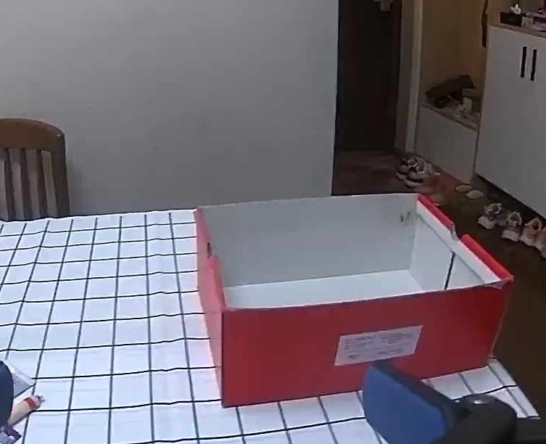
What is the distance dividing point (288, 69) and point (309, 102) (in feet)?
0.39

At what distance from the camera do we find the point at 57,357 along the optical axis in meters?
0.50

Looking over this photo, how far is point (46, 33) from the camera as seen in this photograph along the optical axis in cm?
123.3

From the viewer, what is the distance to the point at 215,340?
18.71 inches

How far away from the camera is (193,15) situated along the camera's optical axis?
1330 millimetres

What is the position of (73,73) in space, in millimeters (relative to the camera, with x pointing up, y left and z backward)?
(390, 507, -1296)

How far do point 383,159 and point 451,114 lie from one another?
1.856 feet

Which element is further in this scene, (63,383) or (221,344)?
(63,383)

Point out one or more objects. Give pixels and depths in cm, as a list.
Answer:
- red box [346, 326]: 44.0 cm

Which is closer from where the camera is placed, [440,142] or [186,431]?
[186,431]

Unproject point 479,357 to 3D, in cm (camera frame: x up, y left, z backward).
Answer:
(-13.2, -21.1, -50.4)

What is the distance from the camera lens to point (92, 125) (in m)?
1.36

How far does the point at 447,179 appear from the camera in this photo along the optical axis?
9.532ft

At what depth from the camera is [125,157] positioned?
142.9 cm

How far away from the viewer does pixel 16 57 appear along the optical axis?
1.23 meters

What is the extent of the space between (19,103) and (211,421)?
3.754ft

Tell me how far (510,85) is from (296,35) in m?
1.41

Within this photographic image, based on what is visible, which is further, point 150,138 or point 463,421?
point 150,138
